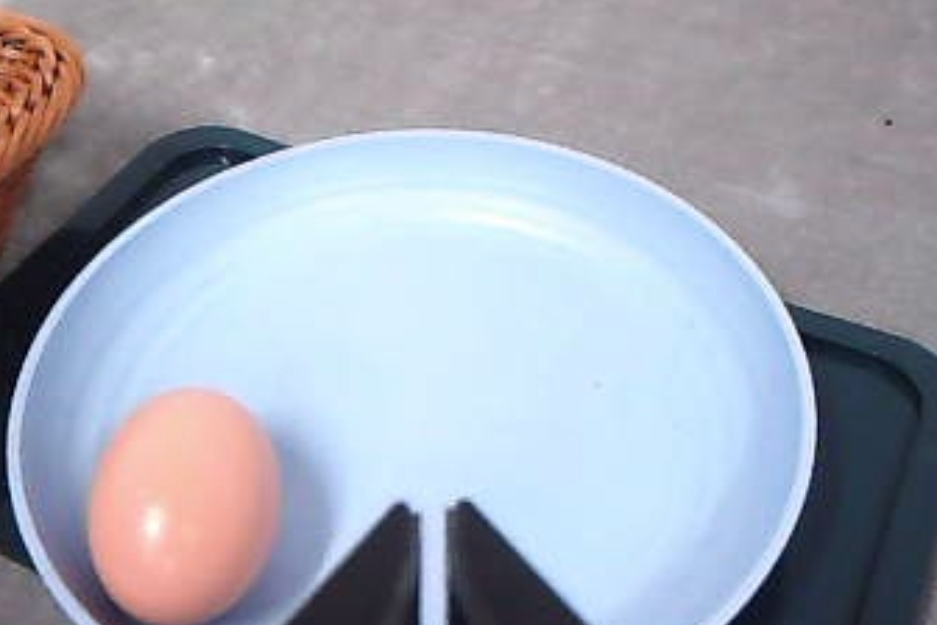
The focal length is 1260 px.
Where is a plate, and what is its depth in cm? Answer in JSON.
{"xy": [450, 316], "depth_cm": 36.3}
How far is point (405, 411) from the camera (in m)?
0.34
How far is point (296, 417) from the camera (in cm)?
33.8
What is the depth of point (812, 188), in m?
0.41
